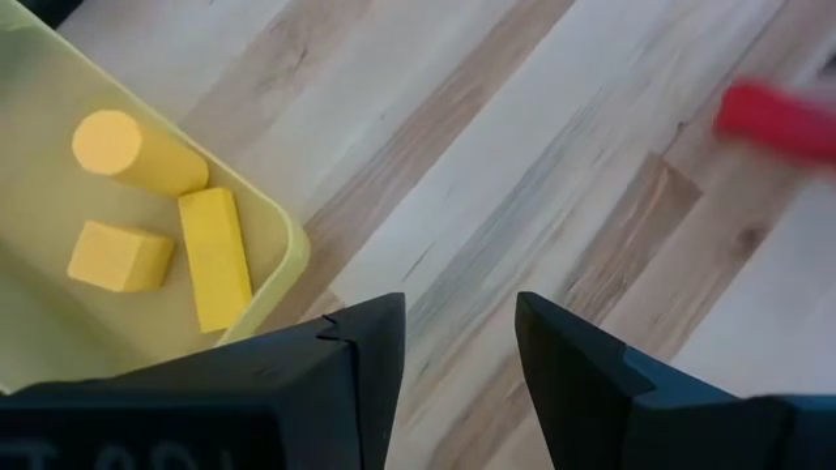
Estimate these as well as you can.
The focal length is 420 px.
Q: To bring the cube seen at column 120, row 253 over to the yellow bin seen at column 82, row 332, does the robot need to move it down or up in the image?
A: Down
Q: is the robot's hand on the left or right of the yellow bin seen at column 82, row 332 in this shot?
A: Right
Q: For the cube seen at column 120, row 253 to come in line with the fixed gripper, does it have to move right? True or false?
A: True
